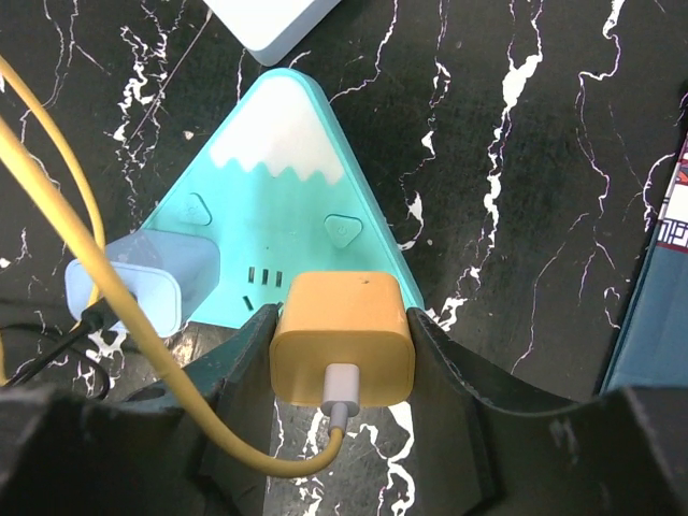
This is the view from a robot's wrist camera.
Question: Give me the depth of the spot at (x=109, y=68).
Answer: about 0.215 metres

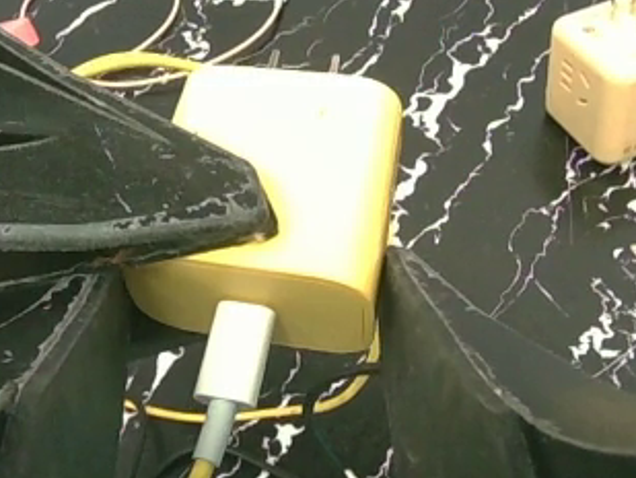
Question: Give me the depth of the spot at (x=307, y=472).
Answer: about 0.331 metres

